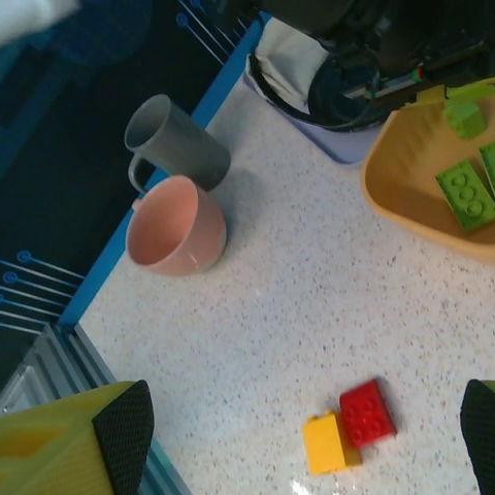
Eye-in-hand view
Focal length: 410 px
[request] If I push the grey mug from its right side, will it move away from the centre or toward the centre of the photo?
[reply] away from the centre
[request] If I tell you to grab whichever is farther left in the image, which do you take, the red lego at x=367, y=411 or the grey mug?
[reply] the grey mug
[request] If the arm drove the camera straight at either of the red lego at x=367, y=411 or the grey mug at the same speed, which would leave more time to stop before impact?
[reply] the grey mug
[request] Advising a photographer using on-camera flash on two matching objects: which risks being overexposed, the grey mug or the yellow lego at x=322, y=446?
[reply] the yellow lego
